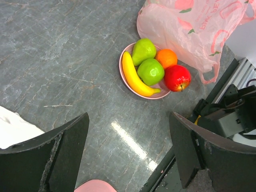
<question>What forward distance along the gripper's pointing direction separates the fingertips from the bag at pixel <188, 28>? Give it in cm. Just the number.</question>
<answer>37.0</answer>
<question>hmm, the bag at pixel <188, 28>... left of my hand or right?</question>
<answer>right</answer>
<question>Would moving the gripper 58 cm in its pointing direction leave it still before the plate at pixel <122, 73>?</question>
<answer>no</answer>
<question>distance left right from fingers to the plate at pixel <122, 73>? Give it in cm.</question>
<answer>2.2 to the left</answer>
